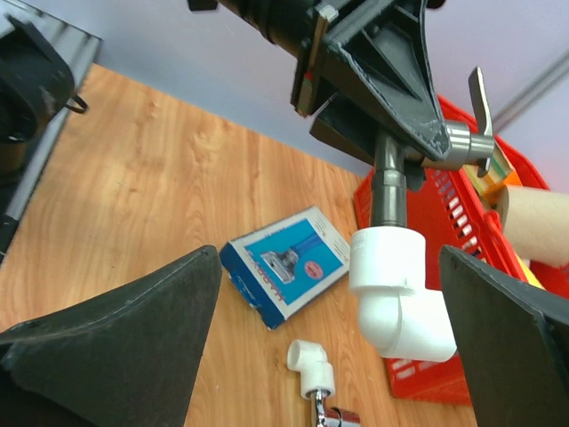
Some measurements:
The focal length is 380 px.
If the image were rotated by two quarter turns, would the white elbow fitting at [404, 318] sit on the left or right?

left

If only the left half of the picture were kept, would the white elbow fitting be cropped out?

yes

